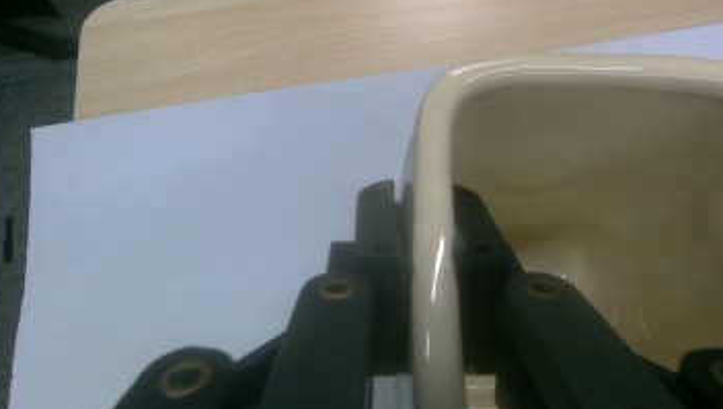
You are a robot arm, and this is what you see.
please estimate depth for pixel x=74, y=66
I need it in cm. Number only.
109.4
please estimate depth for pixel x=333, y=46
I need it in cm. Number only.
25.1
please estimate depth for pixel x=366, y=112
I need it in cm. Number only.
20.9
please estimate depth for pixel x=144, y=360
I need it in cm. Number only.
16.9
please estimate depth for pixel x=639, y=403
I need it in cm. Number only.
4.7
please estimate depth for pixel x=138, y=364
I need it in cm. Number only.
16.9
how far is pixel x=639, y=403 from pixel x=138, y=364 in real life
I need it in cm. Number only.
17.0
